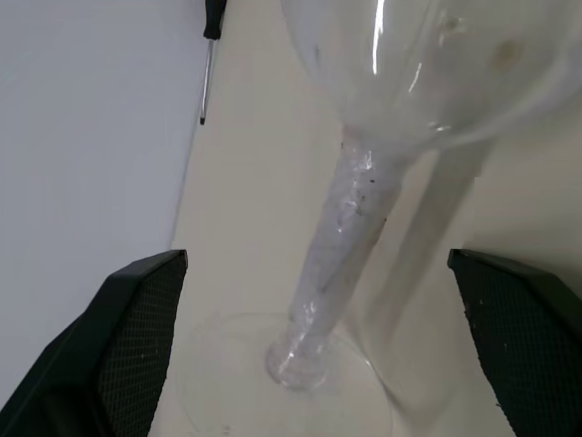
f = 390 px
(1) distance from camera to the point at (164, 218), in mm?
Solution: 592 mm.
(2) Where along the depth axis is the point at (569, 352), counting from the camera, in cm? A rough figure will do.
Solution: 6 cm.
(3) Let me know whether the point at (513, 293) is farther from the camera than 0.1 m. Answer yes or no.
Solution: No.
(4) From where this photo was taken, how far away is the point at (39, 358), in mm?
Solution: 58 mm.
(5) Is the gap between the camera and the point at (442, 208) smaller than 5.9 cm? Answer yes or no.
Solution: No.
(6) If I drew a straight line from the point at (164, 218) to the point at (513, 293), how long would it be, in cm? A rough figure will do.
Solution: 57 cm.
